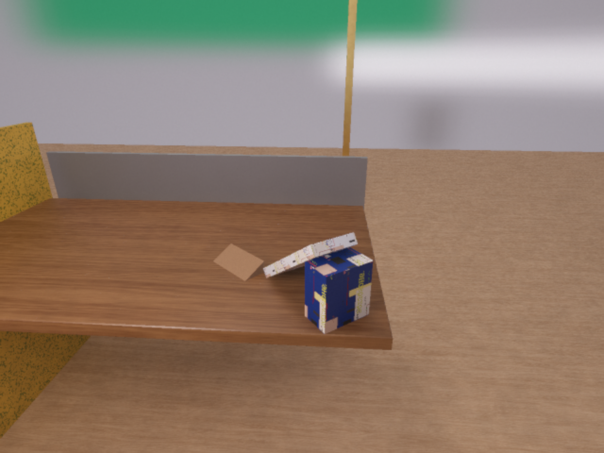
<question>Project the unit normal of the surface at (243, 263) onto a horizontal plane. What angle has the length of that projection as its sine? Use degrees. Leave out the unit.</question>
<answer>28</answer>
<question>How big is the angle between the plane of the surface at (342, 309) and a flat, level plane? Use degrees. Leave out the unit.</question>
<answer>90</answer>
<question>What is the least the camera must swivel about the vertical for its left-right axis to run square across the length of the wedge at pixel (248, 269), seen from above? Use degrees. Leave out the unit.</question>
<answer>45</answer>
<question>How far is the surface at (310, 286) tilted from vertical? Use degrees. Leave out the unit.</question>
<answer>0</answer>
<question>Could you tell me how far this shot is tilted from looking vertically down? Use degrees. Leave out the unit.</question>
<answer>67</answer>
